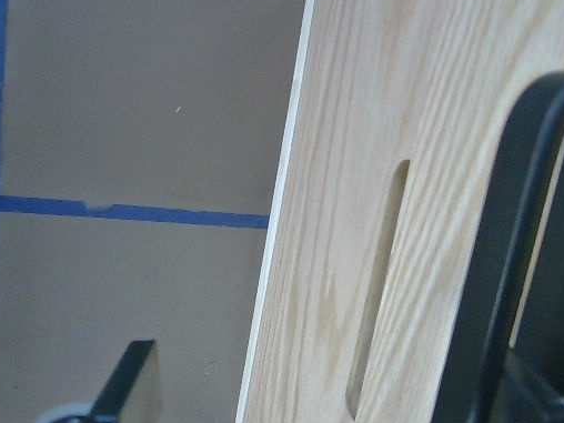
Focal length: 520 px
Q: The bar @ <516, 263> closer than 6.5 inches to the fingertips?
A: yes
